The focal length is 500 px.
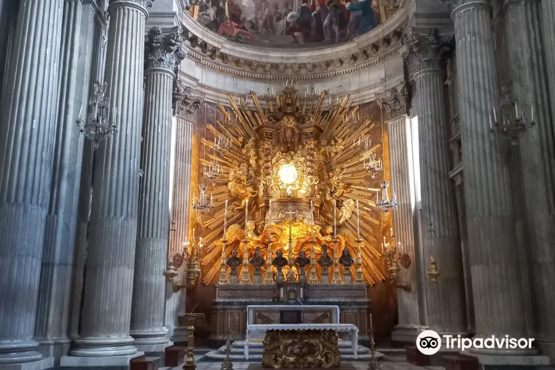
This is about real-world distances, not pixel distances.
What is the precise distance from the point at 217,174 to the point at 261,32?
18.6ft

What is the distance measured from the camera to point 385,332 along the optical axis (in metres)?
13.8

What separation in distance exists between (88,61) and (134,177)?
214cm

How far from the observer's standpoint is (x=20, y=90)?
6617mm

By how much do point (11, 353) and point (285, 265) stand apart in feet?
27.9

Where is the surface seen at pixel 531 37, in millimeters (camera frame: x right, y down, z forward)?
(4292, -2487, 8422)

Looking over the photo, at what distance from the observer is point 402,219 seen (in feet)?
44.7

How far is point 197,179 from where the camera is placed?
48.5 ft

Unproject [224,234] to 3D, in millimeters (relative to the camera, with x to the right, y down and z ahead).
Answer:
(-1467, 1364, 13859)

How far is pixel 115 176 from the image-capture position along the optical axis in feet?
27.2

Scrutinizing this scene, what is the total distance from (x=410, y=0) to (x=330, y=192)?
5925 mm

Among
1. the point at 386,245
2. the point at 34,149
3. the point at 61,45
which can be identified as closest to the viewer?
the point at 34,149

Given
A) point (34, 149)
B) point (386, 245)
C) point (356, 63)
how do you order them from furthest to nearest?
point (356, 63)
point (386, 245)
point (34, 149)

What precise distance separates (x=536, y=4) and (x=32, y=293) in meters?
9.05

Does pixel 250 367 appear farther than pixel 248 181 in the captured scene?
No

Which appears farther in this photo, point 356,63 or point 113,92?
point 356,63

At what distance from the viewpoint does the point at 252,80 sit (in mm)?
16875

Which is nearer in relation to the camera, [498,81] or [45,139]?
[45,139]

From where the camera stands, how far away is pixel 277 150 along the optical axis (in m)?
15.6

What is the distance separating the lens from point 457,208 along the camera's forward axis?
445 inches

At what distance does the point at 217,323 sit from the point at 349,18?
35.4 ft

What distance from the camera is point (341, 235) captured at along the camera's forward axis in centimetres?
1493

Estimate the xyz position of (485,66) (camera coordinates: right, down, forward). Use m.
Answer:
(3.69, -2.11, 8.84)
